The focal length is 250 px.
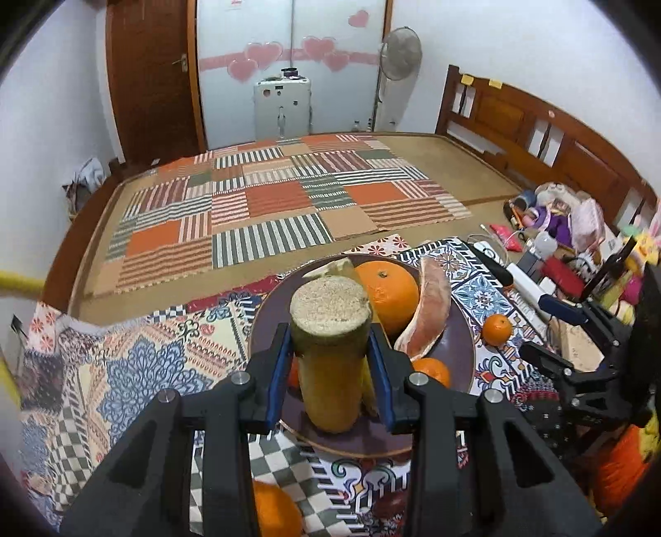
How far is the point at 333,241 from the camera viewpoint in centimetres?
61.1

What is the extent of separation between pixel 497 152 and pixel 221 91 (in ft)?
6.16

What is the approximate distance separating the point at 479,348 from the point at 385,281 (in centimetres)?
13.5

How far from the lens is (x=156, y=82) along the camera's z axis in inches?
55.95

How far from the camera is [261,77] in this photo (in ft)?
4.75

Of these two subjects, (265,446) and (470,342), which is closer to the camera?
(265,446)

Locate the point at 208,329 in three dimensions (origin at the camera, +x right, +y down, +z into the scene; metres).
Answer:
(-0.124, 0.062, 0.229)

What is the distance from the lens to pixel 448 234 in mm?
664

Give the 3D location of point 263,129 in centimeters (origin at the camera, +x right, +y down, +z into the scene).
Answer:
(-44.9, -90.8, 146.2)

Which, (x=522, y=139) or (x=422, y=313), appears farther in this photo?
(x=522, y=139)

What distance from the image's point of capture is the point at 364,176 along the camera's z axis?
0.86m

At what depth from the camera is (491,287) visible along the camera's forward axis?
0.914 feet

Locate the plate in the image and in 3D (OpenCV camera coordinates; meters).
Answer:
[463, 351], at (0.118, 0.076, 0.197)

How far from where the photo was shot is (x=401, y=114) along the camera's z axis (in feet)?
5.73

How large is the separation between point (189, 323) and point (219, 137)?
191.7 cm

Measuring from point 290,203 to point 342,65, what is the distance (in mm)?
1666

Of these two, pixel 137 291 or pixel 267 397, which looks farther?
pixel 137 291

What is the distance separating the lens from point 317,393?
0.12 metres
